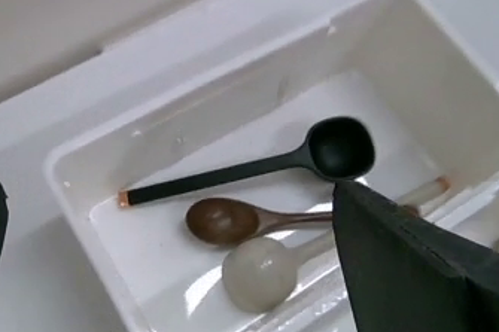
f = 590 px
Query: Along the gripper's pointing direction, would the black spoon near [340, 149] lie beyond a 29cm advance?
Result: No
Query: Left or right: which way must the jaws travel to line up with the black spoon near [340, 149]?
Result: right
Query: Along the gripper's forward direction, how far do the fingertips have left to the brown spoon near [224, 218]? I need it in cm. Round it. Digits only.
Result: 11
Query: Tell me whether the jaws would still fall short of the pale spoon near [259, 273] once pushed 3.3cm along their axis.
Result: Yes
